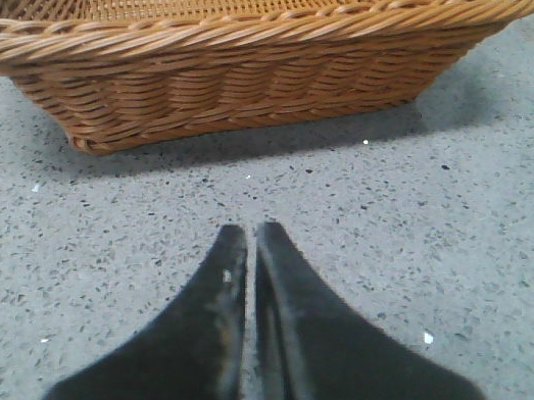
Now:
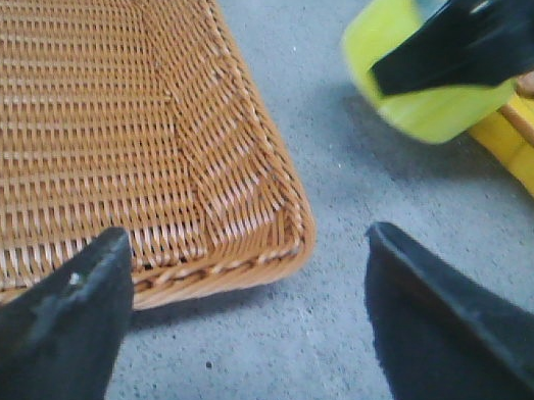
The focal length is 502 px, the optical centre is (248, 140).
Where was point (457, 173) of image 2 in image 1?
out of view
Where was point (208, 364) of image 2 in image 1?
[444, 167]
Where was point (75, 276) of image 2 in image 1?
on the gripper
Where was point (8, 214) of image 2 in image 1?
hidden
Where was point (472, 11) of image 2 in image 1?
moved
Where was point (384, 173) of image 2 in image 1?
out of view
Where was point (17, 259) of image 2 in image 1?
hidden
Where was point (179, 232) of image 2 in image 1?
hidden
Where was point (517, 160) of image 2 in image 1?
out of view
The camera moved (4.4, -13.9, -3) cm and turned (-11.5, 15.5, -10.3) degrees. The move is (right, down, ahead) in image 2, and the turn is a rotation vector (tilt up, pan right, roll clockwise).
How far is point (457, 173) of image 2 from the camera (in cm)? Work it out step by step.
In image 1: out of view, so can't triangulate
Depth ~ 43.7 cm
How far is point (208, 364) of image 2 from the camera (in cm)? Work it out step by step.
In image 1: (444, 167)
Lens distortion: small
With the camera's turn undone = (444, 167) rotated by (11.5, -15.5, 10.3) degrees = (301, 88)
Shift in y = 88 - 364 = -276 px
Pixels from centre = 88 - 140 = -52 px
Depth = (focal length * move down - pixels from centre * move ahead) / shift = (502 * (-13.9) - (-52) * (-3)) / (-276) = (-6977.8 - 156) / (-276) = -7133.8 / (-276) = 25.8 cm
